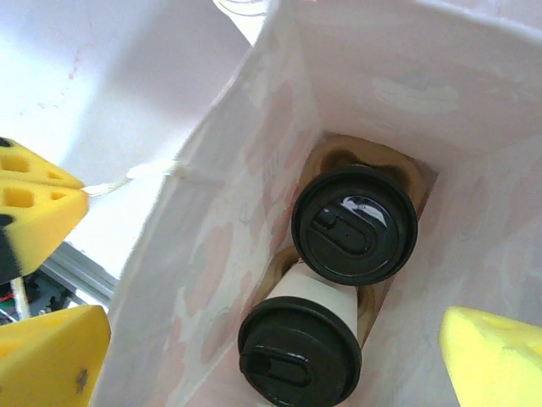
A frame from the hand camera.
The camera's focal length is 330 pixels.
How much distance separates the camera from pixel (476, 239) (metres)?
0.167 metres

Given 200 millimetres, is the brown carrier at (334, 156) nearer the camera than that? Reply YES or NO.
NO

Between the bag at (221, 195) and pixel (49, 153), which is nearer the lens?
The bag at (221, 195)

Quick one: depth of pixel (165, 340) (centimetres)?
15.5 centimetres

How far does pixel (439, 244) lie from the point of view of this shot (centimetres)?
21.8 centimetres

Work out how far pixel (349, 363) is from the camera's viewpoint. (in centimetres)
21.9 centimetres

